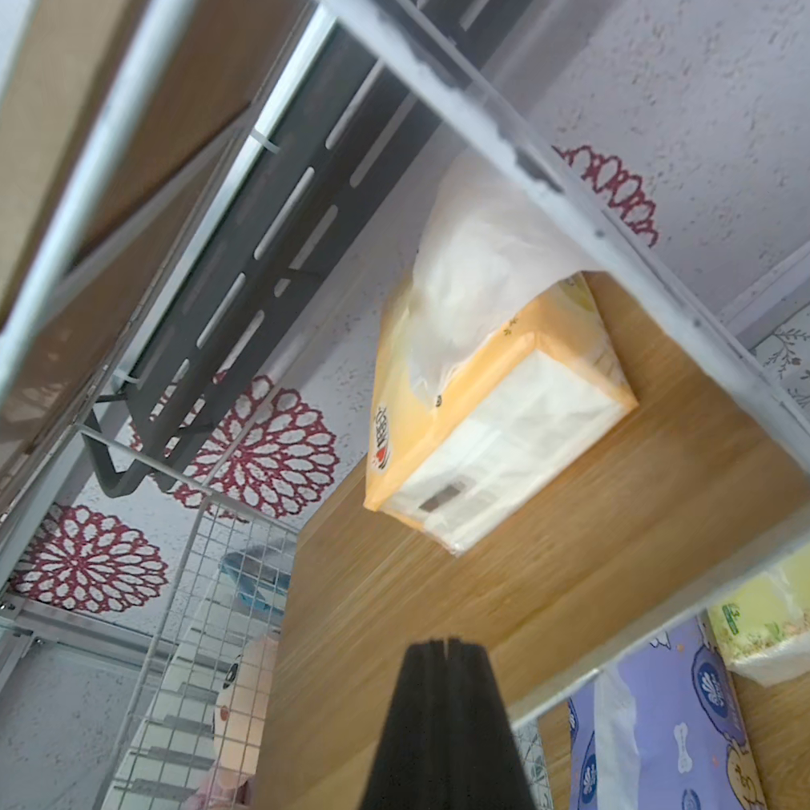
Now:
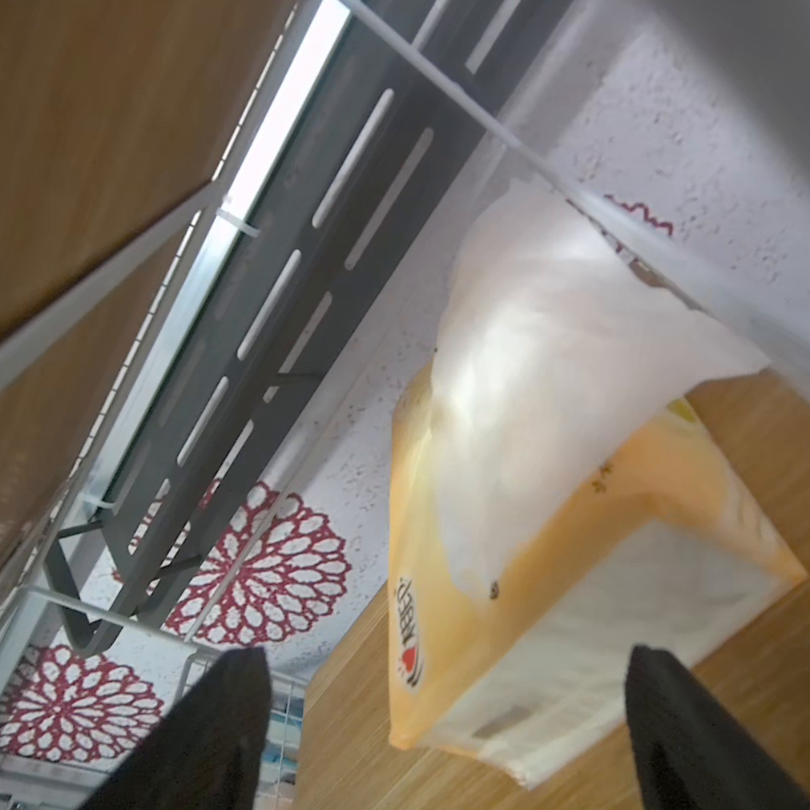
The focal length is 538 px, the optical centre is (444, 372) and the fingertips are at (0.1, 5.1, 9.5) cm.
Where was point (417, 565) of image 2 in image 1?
[391, 395]
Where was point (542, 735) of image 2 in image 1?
[466, 512]
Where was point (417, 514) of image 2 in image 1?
[394, 362]
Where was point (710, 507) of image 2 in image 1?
[576, 349]
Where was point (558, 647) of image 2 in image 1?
[478, 439]
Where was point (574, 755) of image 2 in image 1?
[486, 532]
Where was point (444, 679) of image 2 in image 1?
[403, 460]
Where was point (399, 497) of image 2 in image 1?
[383, 356]
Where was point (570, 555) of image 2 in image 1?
[486, 376]
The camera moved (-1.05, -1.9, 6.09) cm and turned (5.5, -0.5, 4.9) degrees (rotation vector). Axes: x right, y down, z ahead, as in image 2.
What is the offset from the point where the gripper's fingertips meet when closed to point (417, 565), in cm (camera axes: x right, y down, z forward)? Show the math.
Match in image 1: (391, 395)
Lens distortion: small, but non-square pixels can throw off triangulation
Depth by eye ≈ 15.2 cm
Right of the camera ≈ -0.8 cm
Down from the camera ≈ 5.1 cm
From the fingertips = (right, down, depth) - fingertips = (-0.8, 5.1, 15.2) - (0.1, 5.1, 9.5) = (-0.9, 0.0, 5.7) cm
Would closing now pinch that exact spot? no
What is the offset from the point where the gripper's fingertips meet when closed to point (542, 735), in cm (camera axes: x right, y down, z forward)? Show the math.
Match in image 1: (466, 512)
Lens distortion: small
With the camera's turn undone = (466, 512) rotated by (-5.5, 0.5, -4.9) degrees = (486, 566)
Disparity in y = 566 - 735 = -169 px
Pixels from centre = 566 - 372 = 194 px
Depth = (focal length · move down - pixels from centre · move ahead) / disparity = (538 · (-1.9) - 194 · 6.09) / (-169) = (-1022.2 - 1181.46) / (-169) = -2203.66 / (-169) = 13.0 cm
Right of the camera ≈ 2.4 cm
Down from the camera ≈ 8.2 cm
From the fingertips = (right, down, depth) - fingertips = (2.4, 8.2, 13.0) - (0.1, 5.1, 9.5) = (2.3, 3.1, 3.5) cm
Would closing now pinch that exact spot? no
